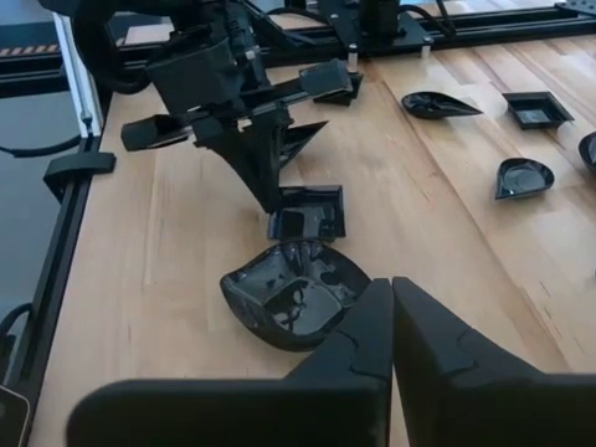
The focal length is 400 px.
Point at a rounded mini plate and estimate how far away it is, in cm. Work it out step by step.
Pixel: (292, 292)
Endpoints: (253, 331), (326, 247)
Size in pixels = √((326 - 253)² + (331 - 247)²) = 111 px
True size ≈ 7.8 cm
Distance from the camera = focal length × true size / size in pixels = 400 × 7.8 / 111 = 28.1 cm
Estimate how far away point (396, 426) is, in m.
0.240
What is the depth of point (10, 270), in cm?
31.9
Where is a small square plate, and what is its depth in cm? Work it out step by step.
Pixel: (538, 111)
Endpoints: (510, 111), (564, 109)
Size in pixels = √((564 - 510)² + (111 - 109)²) = 54 px
True size ≈ 6.0 cm
Distance from the camera = focal length × true size / size in pixels = 400 × 6.0 / 54 = 44.4 cm
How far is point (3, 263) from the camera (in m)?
0.325
